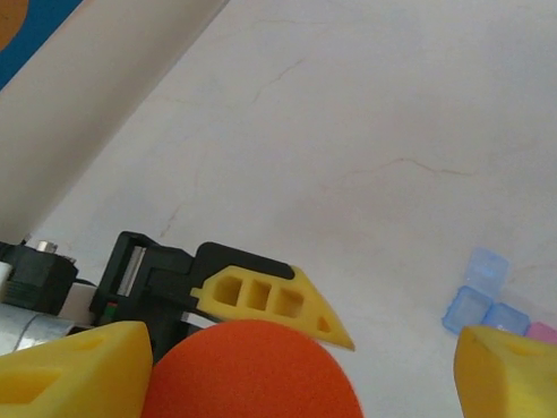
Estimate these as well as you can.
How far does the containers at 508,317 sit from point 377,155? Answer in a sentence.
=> The distance is about 206 mm.
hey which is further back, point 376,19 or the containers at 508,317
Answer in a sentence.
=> That's point 376,19.
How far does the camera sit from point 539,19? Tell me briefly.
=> About 455 mm from the camera.
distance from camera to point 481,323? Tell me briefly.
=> About 345 mm.
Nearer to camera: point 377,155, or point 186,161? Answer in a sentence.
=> Point 377,155 is closer.
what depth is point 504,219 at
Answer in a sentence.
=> Point 504,219 sits about 390 mm away.
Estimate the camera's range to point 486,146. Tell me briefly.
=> Around 424 mm.
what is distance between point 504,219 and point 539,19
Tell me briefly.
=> ~237 mm
